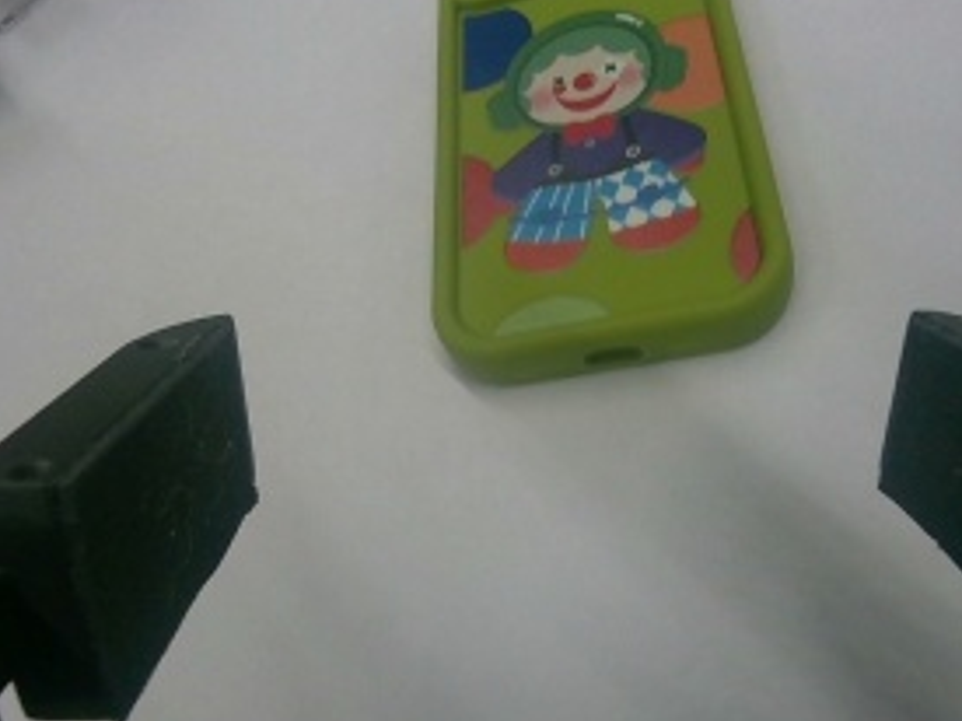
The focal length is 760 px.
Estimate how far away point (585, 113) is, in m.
0.18
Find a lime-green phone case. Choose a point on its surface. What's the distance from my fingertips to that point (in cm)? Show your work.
Where the fingertips would meet: pixel (573, 411), depth ≈ 11.2 cm
Lime-green phone case: pixel (613, 250), depth ≈ 16.1 cm
Ahead = object depth − fingertip depth = 16.1 − 11.2 = 4.9 cm
Right of the fingertips ≈ 1.2 cm
Down from the fingertips ≈ -3.1 cm
Total distance = √(ahead² + right² + down²) = √(4.9² + 1.2² + (-3.1)²) = 5.9 cm
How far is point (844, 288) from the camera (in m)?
0.15
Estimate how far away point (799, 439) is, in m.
0.14
